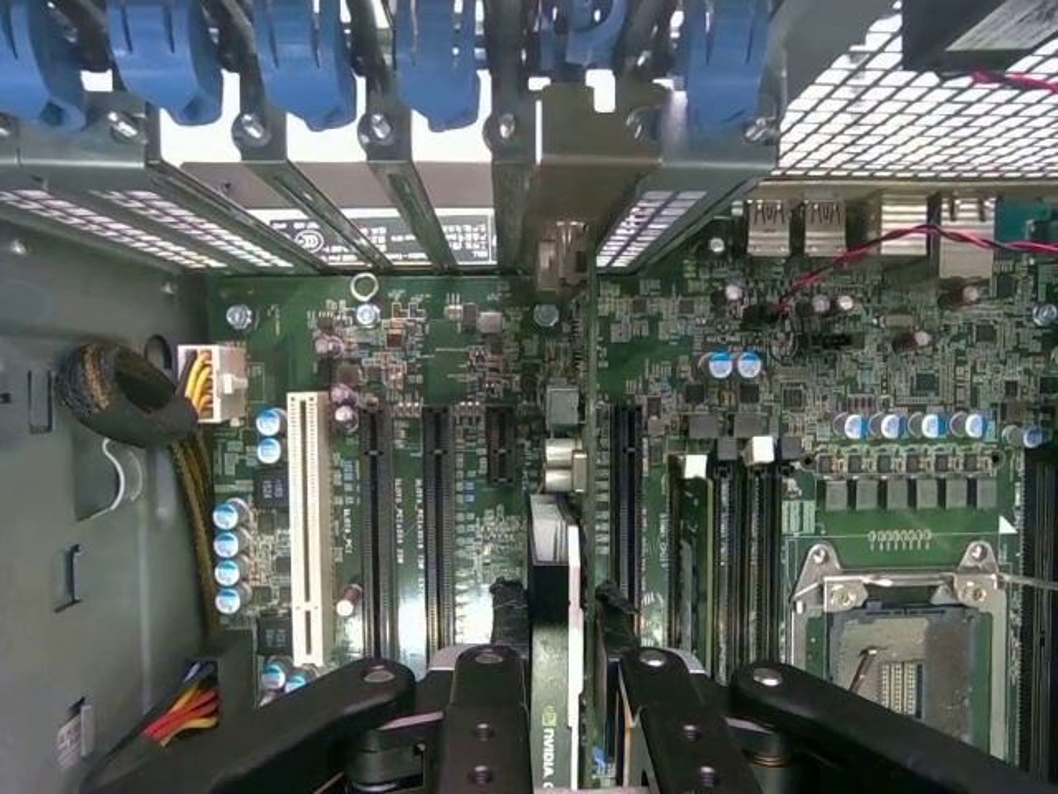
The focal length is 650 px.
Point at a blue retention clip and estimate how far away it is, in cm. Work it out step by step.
Pixel: (438, 57)
Edges: (395, 66), (476, 66)
Span in the image = 476 - 395 = 81 px
Physical span ~ 1.2 cm
Distance from the camera = focal length * physical span / span in the image = 650 * 1.2 / 81 = 9.6 cm
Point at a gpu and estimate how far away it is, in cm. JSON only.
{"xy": [557, 636], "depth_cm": 13.6}
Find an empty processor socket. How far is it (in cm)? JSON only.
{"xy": [901, 636], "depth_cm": 22.0}
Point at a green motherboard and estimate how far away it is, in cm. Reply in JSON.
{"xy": [481, 354], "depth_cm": 21.4}
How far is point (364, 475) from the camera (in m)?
0.21
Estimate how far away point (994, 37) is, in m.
0.08
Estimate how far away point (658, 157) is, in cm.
10.7
